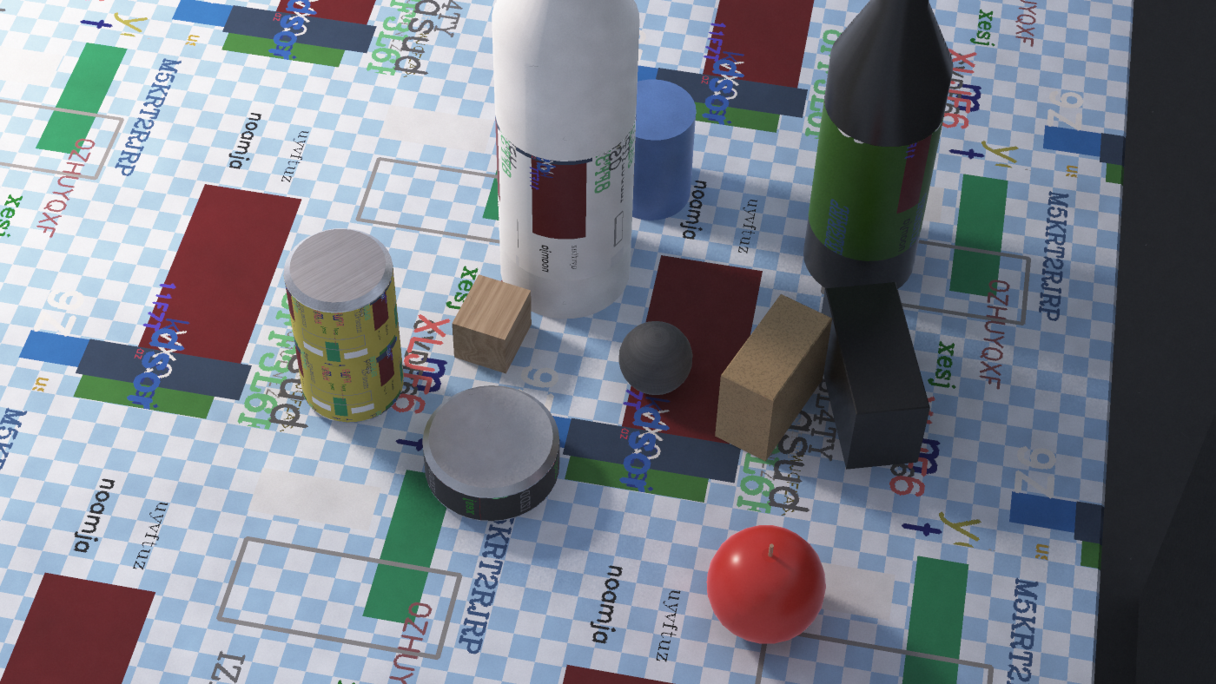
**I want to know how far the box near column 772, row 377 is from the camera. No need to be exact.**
1.3 m.

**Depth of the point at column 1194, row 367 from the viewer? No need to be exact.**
2.6 m.

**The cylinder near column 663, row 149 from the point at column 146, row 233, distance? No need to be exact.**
0.4 m.

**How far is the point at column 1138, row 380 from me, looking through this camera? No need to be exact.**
2.6 m.

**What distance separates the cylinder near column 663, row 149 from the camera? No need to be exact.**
1.4 m.

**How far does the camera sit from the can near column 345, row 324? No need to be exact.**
1.3 m.

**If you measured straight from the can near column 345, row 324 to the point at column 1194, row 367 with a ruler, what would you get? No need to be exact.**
1.5 m.

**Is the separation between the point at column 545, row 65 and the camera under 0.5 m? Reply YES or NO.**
NO.

